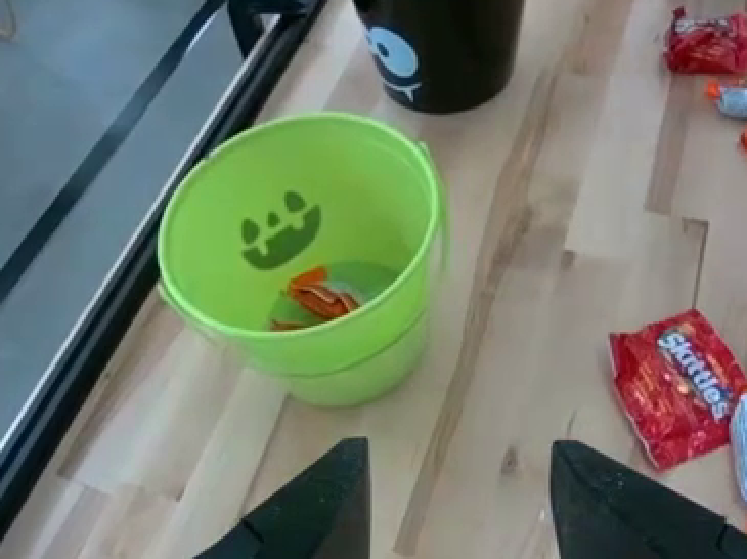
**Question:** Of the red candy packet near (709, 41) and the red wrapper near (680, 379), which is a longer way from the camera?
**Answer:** The red candy packet.

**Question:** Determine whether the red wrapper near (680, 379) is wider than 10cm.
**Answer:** No.

